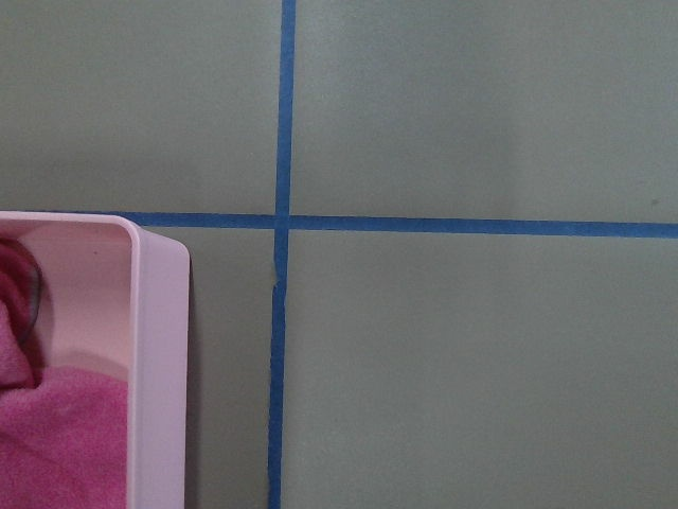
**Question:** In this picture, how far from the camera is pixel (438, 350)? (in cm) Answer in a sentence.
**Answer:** Pixel (438, 350) lies at roughly 35.4 cm from the camera.

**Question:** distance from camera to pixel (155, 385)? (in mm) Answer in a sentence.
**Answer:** Relative to the camera, pixel (155, 385) sits at a depth of 284 mm.

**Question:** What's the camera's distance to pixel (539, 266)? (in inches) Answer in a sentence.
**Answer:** Looking through the camera, pixel (539, 266) is about 13.9 in away.

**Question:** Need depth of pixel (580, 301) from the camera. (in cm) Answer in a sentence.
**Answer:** The depth of pixel (580, 301) is 35.2 cm.

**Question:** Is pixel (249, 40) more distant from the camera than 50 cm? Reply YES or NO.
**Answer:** NO

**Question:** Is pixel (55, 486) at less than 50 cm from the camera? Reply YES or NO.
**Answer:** YES

